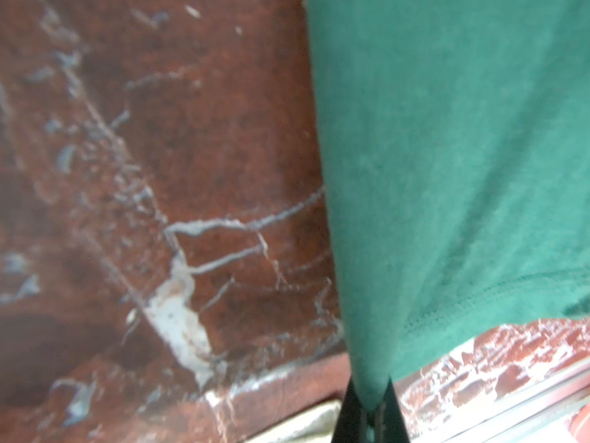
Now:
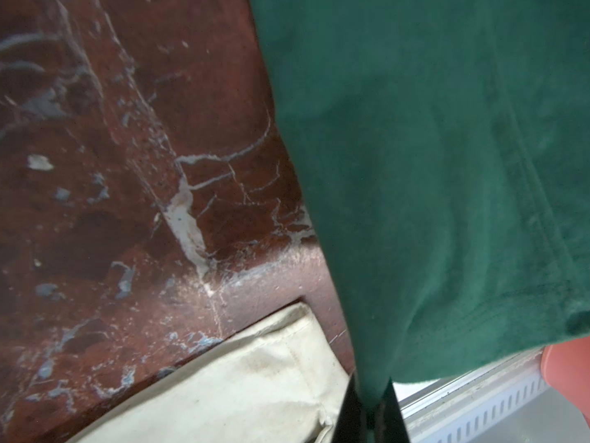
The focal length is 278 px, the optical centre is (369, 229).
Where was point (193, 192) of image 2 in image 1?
[195, 276]
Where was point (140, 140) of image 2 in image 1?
[98, 197]
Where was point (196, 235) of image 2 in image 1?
[197, 334]
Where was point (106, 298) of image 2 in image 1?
[48, 426]
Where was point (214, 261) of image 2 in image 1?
[222, 364]
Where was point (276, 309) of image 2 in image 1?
[303, 408]
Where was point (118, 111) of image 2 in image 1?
[47, 142]
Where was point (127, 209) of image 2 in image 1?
[78, 307]
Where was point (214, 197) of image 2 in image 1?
[229, 282]
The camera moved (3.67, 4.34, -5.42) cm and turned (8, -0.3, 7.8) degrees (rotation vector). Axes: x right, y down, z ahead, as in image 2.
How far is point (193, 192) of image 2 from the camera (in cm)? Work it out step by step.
Same point in image 1: (195, 276)
Lens distortion: small
With the camera's turn undone = (195, 276) rotated by (-8, 0.3, -7.8) degrees = (201, 341)
Shift in y = 341 - 192 = 149 px
Pixels from centre = 341 - 229 = 112 px
Depth = (focal length · move down - pixels from centre · move ahead) / shift = (278 · 4.34 - 112 · (-5.42)) / 149 = (1206.52 - (-607.04)) / 149 = 1813.56 / 149 = 12.2 cm
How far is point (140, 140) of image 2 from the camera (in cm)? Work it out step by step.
Same point in image 1: (98, 197)
Lens distortion: small, but non-square pixels can throw off triangulation
Estimated depth ≈ 11.3 cm
